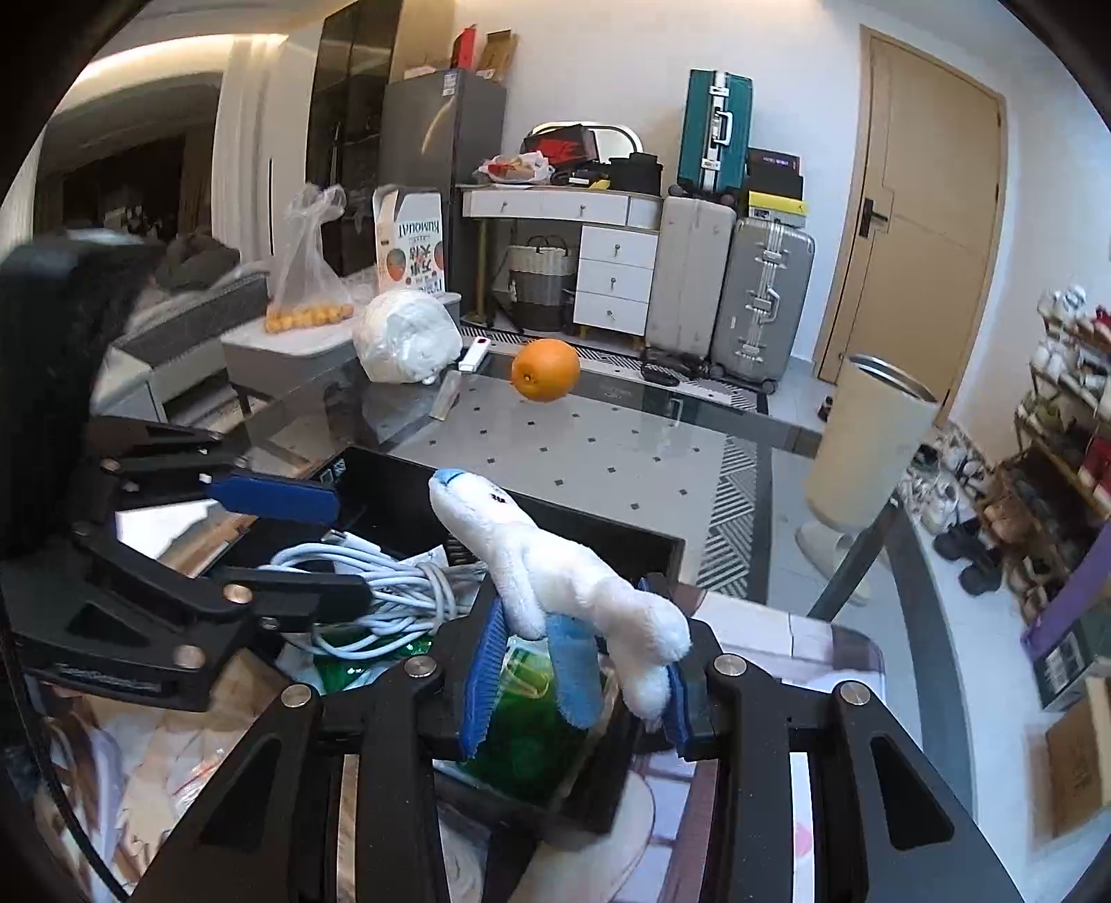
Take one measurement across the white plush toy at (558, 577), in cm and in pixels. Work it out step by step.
Actual span ≈ 2.8 cm
Edges: (519, 635), (581, 544)
Span in the image = √((581 − 519)² + (635 − 544)²) = 110 px
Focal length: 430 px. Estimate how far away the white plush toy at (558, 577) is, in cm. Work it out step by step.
Distance = focal length × actual span ÷ span in the image = 430 × 2.8 ÷ 110 = 10.9 cm
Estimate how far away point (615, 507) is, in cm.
30.0
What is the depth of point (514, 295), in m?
2.049
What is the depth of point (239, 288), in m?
1.212
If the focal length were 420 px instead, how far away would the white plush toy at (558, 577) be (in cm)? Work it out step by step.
Distance = focal length × actual span ÷ span in the image = 420 × 2.8 ÷ 110 = 10.7 cm
